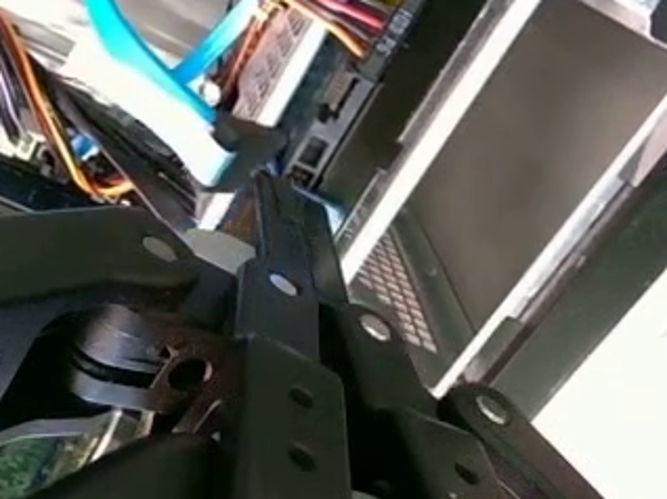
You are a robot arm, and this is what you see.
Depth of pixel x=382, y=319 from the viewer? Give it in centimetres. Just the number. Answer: 13.1
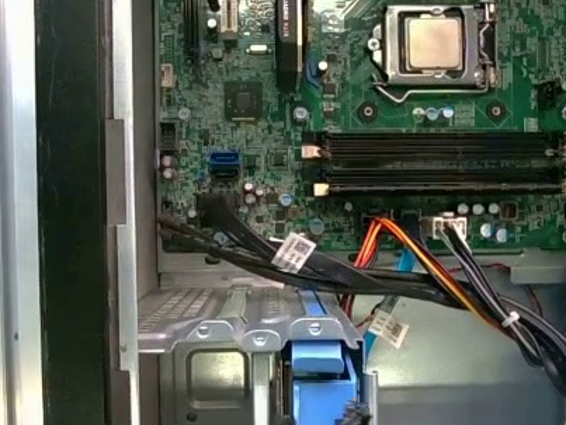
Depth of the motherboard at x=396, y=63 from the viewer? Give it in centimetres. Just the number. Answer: 31.9
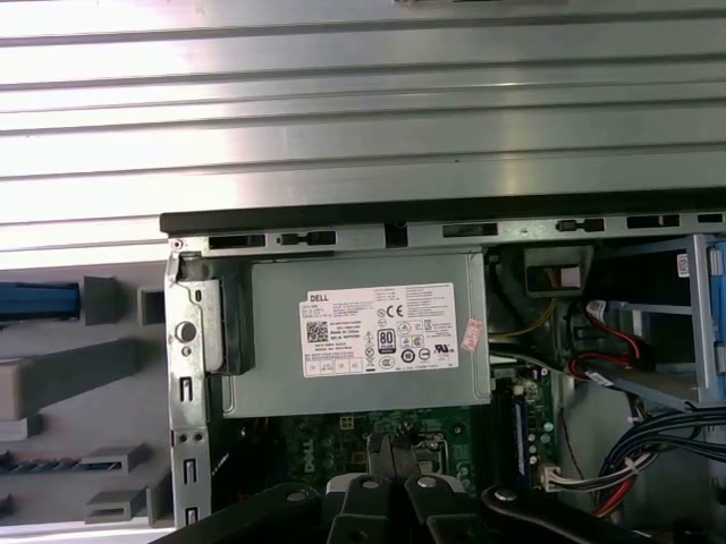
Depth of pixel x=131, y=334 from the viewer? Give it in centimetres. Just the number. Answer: 37.0
